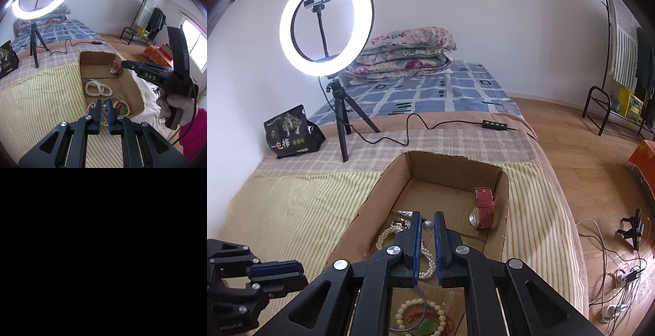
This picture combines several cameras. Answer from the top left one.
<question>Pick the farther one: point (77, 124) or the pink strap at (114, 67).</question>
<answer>pink strap at (114, 67)</answer>
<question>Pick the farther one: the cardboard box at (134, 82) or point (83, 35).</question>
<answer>point (83, 35)</answer>
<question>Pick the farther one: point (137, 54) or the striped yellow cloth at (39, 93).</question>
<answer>point (137, 54)</answer>
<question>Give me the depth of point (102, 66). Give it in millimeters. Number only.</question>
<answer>345</answer>
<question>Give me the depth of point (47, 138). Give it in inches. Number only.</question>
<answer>1.6</answer>
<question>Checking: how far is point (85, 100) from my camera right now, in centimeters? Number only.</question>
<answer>22.9</answer>
